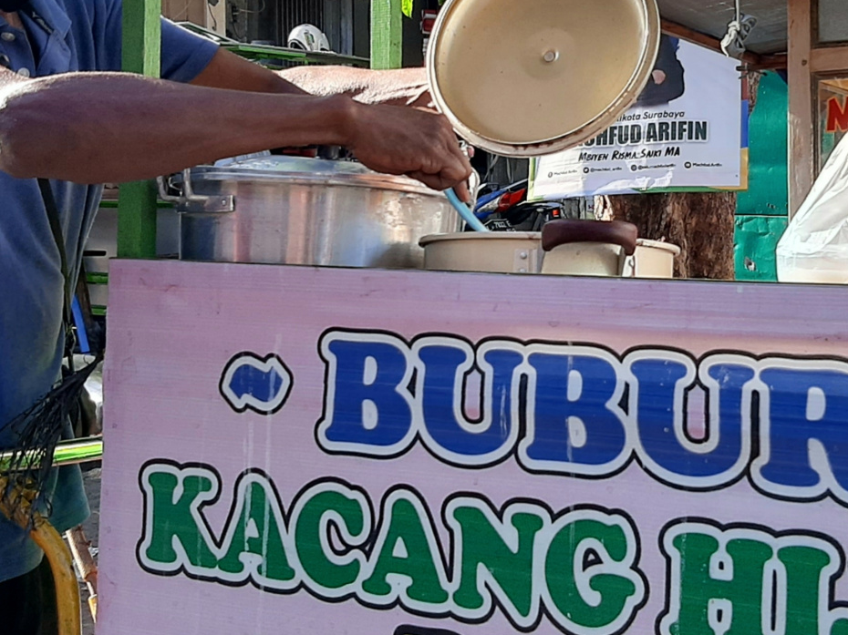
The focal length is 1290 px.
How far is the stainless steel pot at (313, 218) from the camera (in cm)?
164.4
